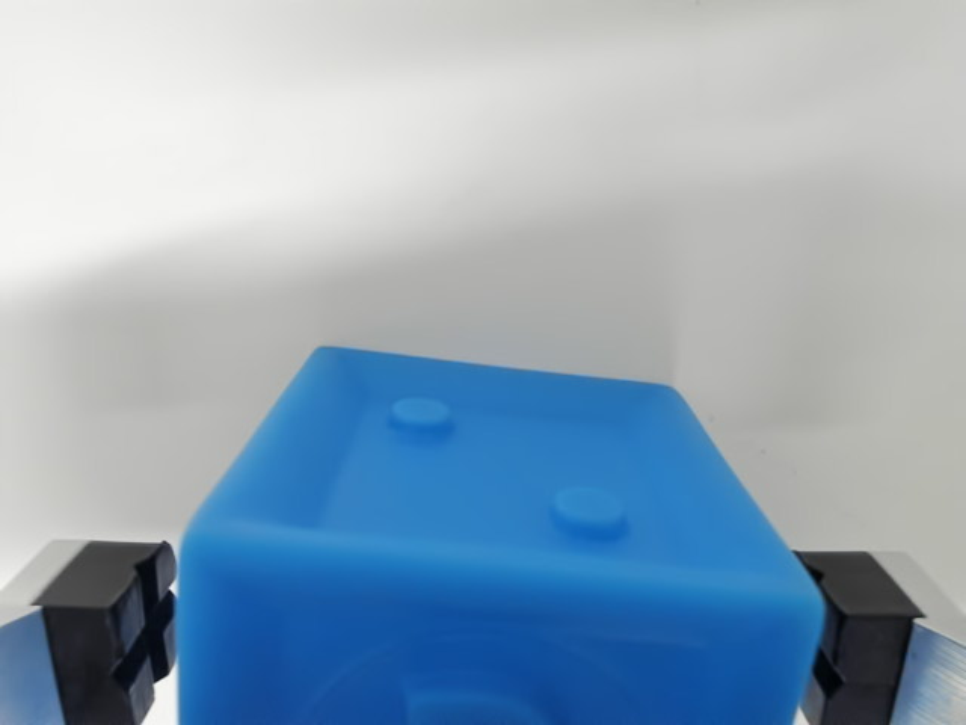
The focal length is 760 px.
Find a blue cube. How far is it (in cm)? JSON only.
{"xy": [438, 542], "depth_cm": 6.7}
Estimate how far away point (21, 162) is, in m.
0.104
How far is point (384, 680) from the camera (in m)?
0.068
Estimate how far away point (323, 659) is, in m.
0.067
